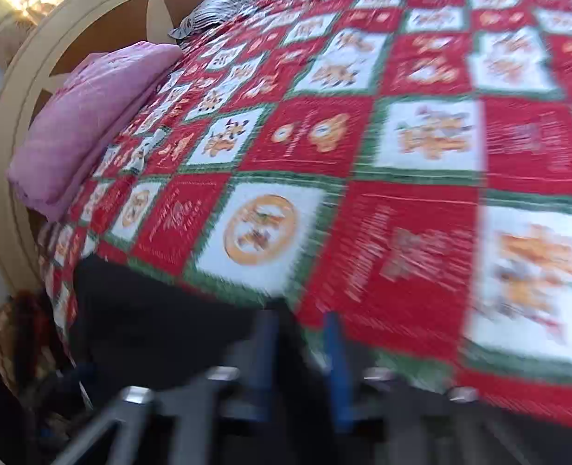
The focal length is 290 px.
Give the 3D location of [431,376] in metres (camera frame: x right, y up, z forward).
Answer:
(0.063, -0.062, 0.100)

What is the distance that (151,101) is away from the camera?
58.3 cm

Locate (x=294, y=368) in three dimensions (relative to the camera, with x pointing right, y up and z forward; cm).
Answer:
(0.4, -6.1, 11.7)

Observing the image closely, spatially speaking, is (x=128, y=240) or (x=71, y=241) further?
(x=71, y=241)

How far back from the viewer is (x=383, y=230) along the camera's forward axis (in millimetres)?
148

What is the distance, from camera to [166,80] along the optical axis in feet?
2.006

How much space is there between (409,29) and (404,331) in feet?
1.127

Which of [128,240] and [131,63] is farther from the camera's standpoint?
[131,63]

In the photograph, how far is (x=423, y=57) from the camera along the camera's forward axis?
0.218 meters

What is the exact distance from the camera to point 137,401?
6.1 centimetres

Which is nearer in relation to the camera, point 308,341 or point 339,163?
point 308,341

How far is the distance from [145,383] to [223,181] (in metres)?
0.170

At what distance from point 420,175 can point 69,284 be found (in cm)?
48.0

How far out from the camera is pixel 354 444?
89mm

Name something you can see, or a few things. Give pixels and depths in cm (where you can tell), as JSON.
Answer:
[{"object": "pink folded blanket", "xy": [85, 128], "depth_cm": 50.4}, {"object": "cream headboard", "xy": [61, 40]}]

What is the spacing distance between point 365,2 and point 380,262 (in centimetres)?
45.1

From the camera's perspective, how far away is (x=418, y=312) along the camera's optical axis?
118mm

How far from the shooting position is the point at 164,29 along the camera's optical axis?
939 millimetres
